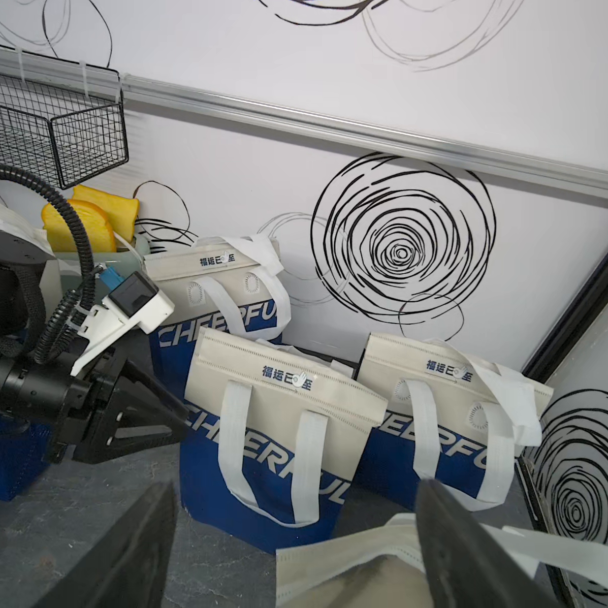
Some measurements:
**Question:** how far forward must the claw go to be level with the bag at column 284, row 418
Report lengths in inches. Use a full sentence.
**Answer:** The approach depth from the fingertips to the bag at column 284, row 418 is about 6.9 inches.

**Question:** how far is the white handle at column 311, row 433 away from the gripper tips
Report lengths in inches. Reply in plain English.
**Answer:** Straight-line range from the fingertips to the white handle at column 311, row 433: 8.6 inches.

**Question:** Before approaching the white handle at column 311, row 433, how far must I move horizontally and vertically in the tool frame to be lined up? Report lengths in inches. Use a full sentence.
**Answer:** The sideways and vertical offset from the gripper's axis to the white handle at column 311, row 433 is 0.5 inches right and 5.8 inches down.

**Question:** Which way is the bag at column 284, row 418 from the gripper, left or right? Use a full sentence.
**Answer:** To reach the bag at column 284, row 418, the hand has to go left.

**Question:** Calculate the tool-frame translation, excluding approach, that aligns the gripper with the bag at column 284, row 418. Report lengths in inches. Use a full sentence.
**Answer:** To center the bag at column 284, row 418 on the tool axis, the gripper moves 0.5 inches left and 5.6 inches down.

